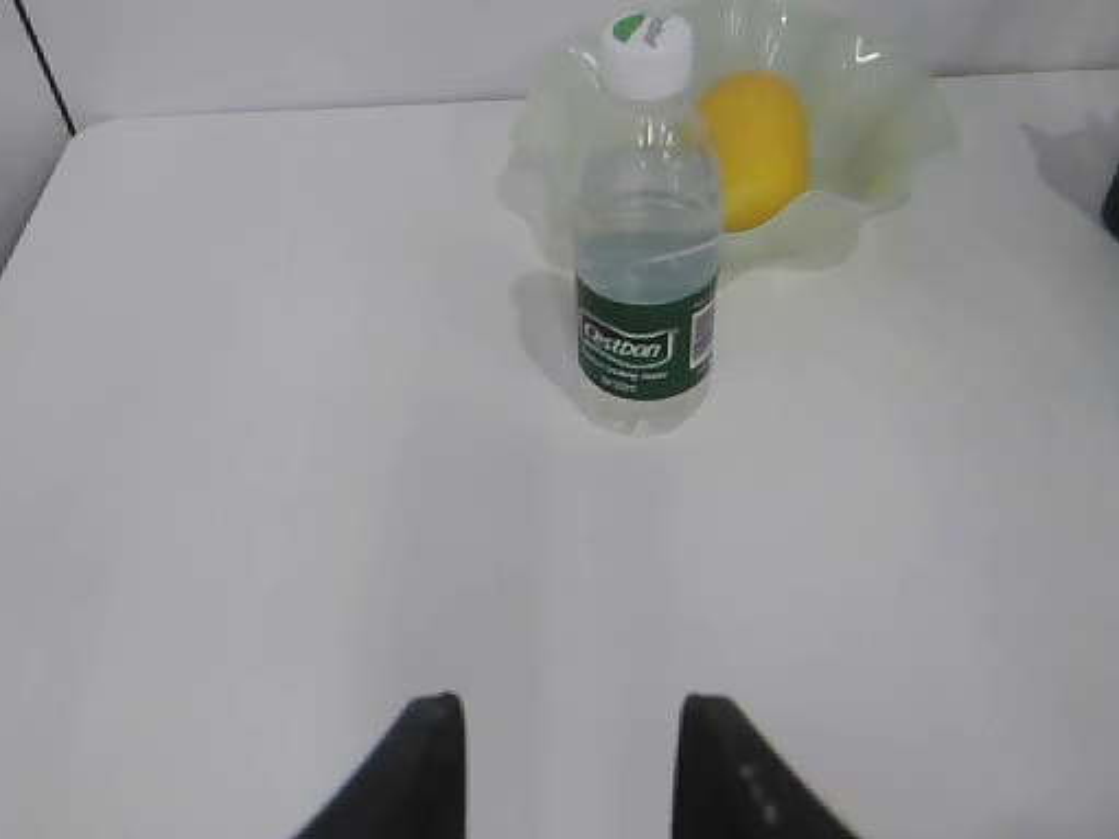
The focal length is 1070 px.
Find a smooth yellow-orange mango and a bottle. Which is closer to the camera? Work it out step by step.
Smooth yellow-orange mango: at (754, 115), depth ≈ 53.2 cm
Bottle: at (647, 209), depth ≈ 39.5 cm
Comparison: 39.5 < 53.2
Closer: bottle
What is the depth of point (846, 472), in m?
0.46
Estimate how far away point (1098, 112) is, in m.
0.62
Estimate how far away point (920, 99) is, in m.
0.55
